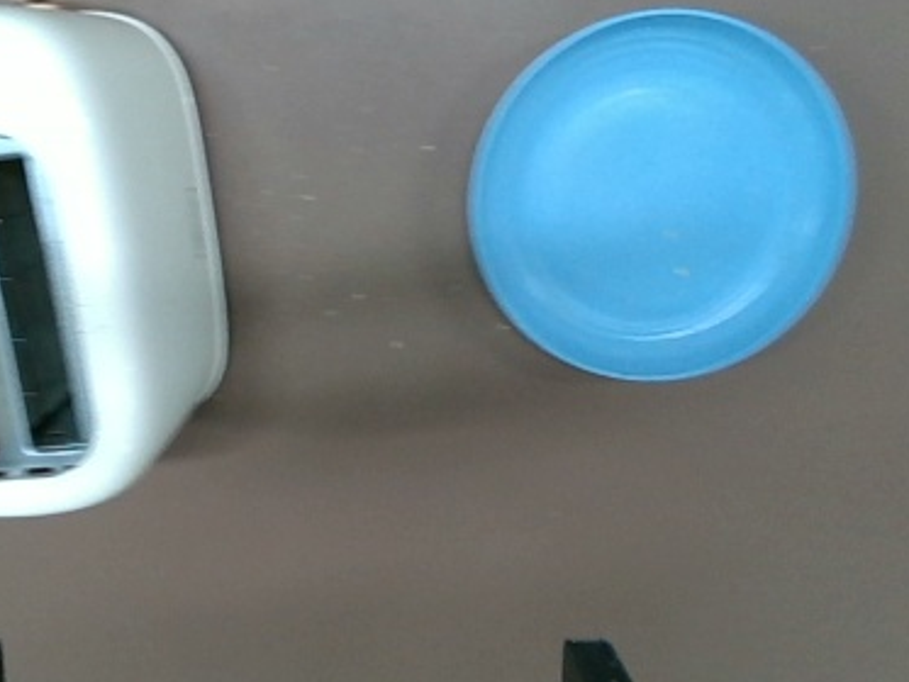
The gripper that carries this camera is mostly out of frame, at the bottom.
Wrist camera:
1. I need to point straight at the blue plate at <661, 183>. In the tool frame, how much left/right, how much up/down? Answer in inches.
You'd move 7.1 in to the right and 3.8 in up.
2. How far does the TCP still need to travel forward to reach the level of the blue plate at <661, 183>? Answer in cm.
Close to 36.1 cm.
